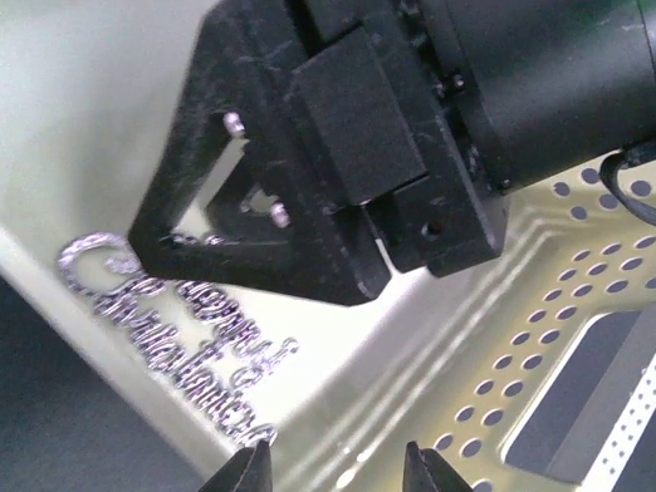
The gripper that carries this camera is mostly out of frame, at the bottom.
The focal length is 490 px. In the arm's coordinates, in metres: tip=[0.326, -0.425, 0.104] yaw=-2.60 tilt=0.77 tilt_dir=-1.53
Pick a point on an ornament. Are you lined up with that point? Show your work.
Ornament: pixel (156, 343)
Spot straight below the gripper: (234, 441)
Gap right in the picture ≈ -0.030 m
Gap up in the picture ≈ 0.034 m
Picture right, in the arm's axes = (cos(yaw), sin(yaw)) = (cos(-2.60), sin(-2.60)) = (-0.857, -0.516)
Picture up, in the arm's axes = (-sin(yaw), cos(yaw)) = (0.516, -0.857)
Move = gap right · picture right + gap up · picture up = -0.030 · (-0.857, -0.516) + 0.034 · (0.516, -0.857) = (0.043, -0.014) m
Target = tip + move = (0.326, -0.425) + (0.043, -0.014) = (0.369, -0.439) m
Length of the move = √(0.043² + (-0.014)²) = 0.045 m
Lined up (within 0.02 m)? 0.045 ≥ 0.02, so no
